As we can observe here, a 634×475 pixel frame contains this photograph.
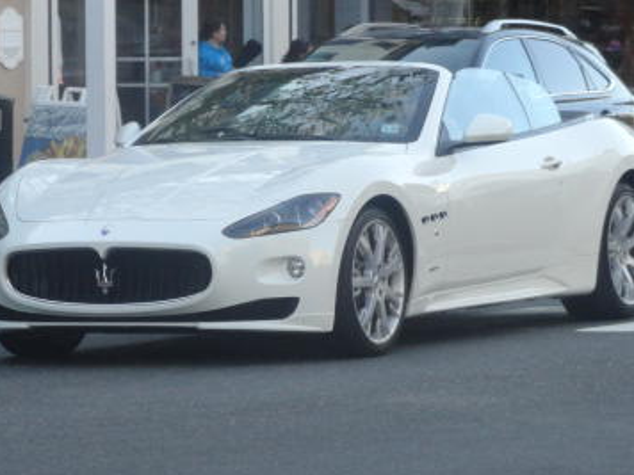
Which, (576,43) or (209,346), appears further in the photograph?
(576,43)

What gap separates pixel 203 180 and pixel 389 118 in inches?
48.1

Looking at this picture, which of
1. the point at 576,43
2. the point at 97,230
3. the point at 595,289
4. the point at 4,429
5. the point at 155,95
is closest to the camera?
the point at 4,429

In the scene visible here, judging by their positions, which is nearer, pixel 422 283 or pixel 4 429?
pixel 4 429

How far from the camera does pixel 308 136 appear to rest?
12243 mm

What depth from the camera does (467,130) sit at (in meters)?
12.3

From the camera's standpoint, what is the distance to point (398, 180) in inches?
461

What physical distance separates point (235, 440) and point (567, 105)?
21.9ft

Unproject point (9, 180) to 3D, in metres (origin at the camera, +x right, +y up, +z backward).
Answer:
(-1.40, 0.26, -11.94)

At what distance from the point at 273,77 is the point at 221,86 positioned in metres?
0.28

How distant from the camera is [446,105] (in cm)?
1249

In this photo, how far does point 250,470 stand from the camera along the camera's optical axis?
8.47 m

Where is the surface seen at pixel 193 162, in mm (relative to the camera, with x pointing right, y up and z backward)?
(-562, 339, -11863)

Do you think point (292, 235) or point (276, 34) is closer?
point (292, 235)

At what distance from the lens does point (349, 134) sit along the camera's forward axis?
40.1 feet

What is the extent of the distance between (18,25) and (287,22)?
168 inches

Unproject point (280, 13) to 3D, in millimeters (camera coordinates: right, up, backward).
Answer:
(-393, 2414, -28129)

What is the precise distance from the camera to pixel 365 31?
18509 millimetres

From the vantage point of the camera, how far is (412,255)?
11.9m

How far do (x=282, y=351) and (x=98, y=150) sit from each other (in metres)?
5.03

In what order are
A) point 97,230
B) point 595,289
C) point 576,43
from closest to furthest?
1. point 97,230
2. point 595,289
3. point 576,43

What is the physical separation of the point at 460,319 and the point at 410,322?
284 millimetres

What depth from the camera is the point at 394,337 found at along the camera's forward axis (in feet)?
38.8
